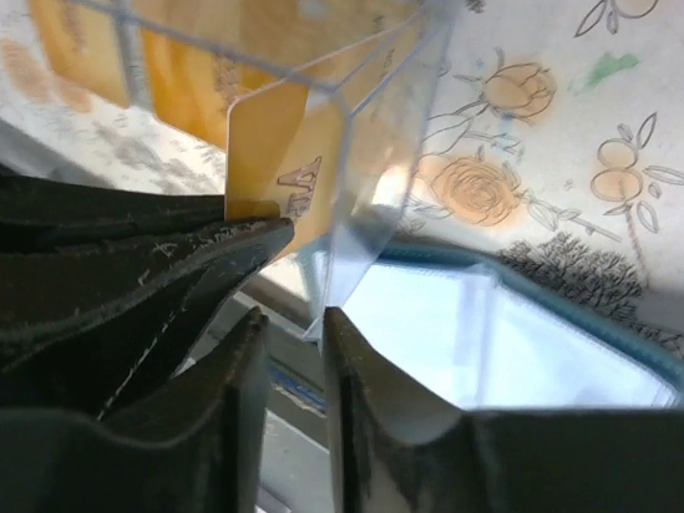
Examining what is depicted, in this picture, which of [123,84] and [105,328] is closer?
[105,328]

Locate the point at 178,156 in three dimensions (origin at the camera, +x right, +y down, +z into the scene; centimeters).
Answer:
(-8.0, -4.9, 25.9)

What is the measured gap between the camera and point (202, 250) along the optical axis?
0.129 meters

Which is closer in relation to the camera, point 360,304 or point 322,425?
point 360,304

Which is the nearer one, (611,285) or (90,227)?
(90,227)

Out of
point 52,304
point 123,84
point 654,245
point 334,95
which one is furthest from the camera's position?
point 123,84

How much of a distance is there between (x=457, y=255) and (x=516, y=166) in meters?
0.046

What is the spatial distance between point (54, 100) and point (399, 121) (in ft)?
0.703

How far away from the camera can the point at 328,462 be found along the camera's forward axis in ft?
1.365

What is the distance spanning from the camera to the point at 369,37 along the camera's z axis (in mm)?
150

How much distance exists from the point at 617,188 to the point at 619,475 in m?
0.145

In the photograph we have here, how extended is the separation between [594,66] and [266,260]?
10.3 centimetres

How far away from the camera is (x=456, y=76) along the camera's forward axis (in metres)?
0.161

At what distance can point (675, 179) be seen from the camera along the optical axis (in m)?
0.150

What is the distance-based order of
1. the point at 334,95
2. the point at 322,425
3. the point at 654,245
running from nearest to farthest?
the point at 334,95
the point at 654,245
the point at 322,425

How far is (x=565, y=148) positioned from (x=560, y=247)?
37 millimetres

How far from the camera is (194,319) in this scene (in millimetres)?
153

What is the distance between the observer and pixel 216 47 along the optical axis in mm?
193

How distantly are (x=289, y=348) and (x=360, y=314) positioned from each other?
10.4 cm

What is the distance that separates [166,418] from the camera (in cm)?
7.2

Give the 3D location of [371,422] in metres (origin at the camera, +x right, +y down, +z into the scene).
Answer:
(0.004, 0.021, 0.068)

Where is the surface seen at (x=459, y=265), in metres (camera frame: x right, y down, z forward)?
(0.043, 0.003, 0.203)

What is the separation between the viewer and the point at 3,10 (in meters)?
0.254
